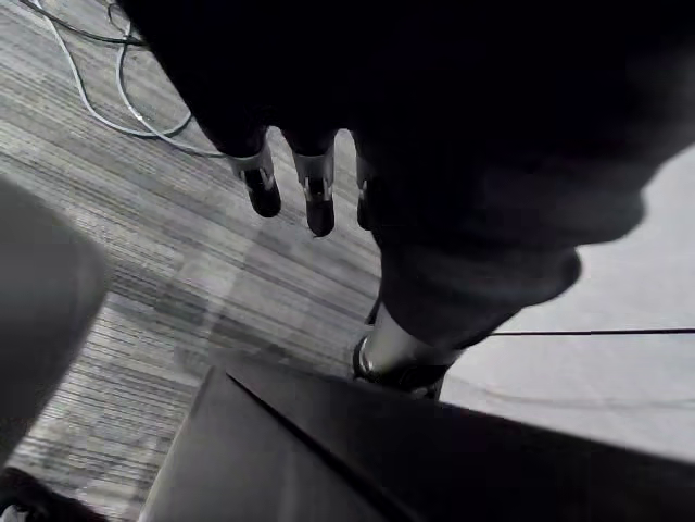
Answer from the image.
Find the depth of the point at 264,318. ~23.4 in
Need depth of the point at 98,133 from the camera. ~20.4 in
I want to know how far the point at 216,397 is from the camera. ~6.5 in
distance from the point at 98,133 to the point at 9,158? ~4.7 in
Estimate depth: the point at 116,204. ~20.3 in
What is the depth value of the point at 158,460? ~19.4 in
